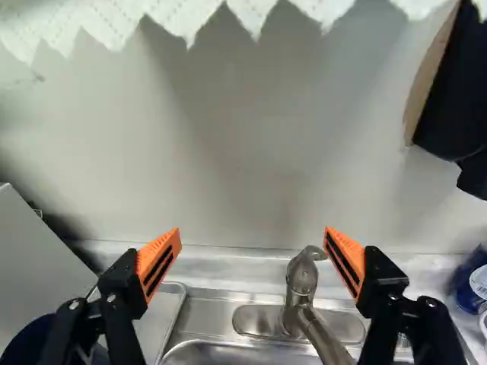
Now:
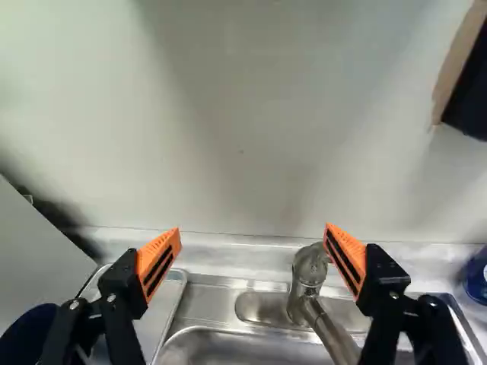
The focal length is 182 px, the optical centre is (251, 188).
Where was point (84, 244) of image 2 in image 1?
[86, 257]
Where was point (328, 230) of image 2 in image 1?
moved
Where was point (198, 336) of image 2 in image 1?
[197, 350]
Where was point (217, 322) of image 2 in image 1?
[215, 335]
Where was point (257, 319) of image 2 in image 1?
[255, 332]
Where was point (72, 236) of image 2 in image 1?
[75, 248]
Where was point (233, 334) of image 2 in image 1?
[232, 347]
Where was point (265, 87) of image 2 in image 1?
[259, 116]
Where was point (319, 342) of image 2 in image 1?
[315, 354]
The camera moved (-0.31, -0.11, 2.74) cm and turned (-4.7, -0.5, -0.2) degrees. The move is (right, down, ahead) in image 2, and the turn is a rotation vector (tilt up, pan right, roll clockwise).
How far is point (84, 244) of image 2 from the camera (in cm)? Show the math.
Same point in image 1: (86, 257)
Lens distortion: small
With the camera's turn undone = (86, 257) rotated by (4.7, 0.5, 0.2) degrees = (93, 239)
Parallax in x = 93 - 84 = 9 px, too small to triangulate
Depth: about 46.1 cm
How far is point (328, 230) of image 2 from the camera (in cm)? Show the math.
Same point in image 1: it moved, so can't triangulate
Depth: about 17.2 cm
